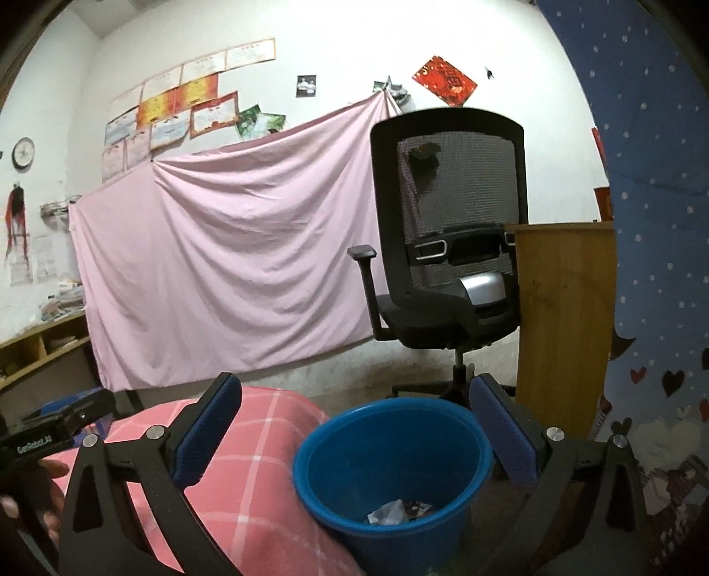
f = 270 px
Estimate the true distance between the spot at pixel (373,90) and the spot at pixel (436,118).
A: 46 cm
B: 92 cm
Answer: B
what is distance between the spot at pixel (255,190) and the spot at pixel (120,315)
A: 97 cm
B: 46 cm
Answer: A
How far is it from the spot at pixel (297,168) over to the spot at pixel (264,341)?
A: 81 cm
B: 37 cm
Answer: A
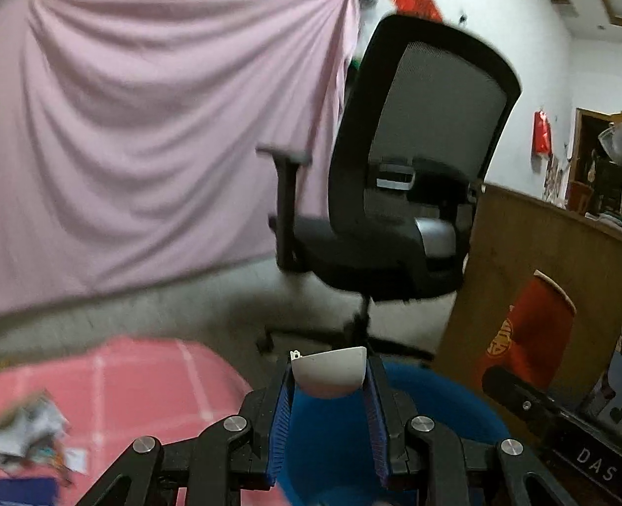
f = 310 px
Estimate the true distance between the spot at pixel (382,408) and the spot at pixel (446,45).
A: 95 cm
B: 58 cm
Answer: B
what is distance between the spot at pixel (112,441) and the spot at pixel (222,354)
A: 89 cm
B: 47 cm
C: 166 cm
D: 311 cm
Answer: A
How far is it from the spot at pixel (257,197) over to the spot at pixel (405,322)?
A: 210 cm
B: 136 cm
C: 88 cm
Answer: C
